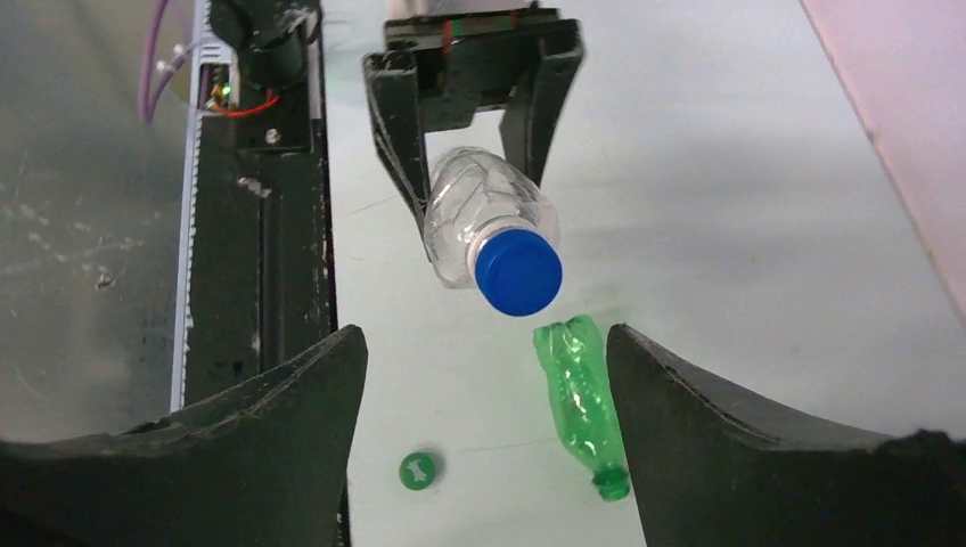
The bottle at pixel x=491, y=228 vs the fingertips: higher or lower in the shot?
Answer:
higher
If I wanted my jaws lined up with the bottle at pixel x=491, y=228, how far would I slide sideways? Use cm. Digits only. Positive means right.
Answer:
+0.2
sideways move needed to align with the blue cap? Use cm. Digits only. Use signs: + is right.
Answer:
+1.1
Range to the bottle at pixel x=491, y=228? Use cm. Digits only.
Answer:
18.0
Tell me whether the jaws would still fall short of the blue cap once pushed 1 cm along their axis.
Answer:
yes
